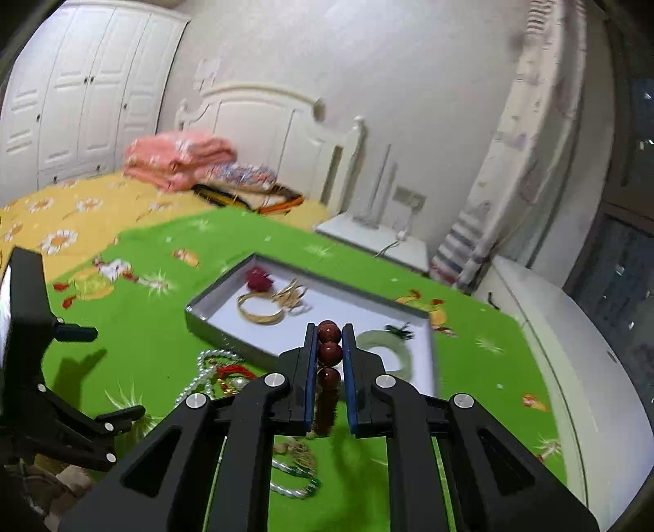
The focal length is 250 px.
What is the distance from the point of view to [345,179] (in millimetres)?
1366

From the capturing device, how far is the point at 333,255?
1.731 ft

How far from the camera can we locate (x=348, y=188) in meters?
1.416

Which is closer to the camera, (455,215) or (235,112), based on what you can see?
(455,215)

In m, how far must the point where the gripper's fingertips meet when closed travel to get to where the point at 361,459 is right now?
0.147

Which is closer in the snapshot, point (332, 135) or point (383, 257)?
point (383, 257)

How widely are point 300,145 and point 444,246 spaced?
0.997 meters

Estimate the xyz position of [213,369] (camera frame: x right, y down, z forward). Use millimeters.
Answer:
(-114, 98, 218)

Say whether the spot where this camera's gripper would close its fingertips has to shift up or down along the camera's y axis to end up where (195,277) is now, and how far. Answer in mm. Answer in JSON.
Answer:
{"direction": "up", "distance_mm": 26}

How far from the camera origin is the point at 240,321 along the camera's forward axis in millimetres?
296

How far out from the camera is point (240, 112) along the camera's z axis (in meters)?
1.397

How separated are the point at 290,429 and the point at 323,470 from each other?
0.509 feet

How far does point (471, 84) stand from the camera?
93.4 cm

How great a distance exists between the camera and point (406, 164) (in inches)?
49.64

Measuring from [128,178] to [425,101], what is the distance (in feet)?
6.161

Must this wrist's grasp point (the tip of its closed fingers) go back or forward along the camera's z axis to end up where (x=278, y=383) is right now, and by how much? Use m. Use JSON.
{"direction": "back", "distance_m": 0.053}

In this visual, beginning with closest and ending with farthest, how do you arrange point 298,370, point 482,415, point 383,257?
1. point 482,415
2. point 298,370
3. point 383,257

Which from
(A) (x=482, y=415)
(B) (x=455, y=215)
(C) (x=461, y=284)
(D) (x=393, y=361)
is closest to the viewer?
(A) (x=482, y=415)

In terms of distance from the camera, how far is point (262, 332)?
0.954 ft

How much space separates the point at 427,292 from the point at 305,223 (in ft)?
2.682

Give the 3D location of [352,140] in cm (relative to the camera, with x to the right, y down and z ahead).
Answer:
(13.0, -71.9, 125.6)

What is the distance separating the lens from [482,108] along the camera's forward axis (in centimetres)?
97.1

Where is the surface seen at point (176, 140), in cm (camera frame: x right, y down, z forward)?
(-89.1, -75.8, 113.3)

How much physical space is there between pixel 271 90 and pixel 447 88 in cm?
105.9

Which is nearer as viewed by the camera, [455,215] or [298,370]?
[298,370]

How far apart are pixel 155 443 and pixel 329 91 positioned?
1.620 metres

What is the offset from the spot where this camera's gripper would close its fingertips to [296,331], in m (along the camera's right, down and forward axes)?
(-0.041, 0.039, 0.177)
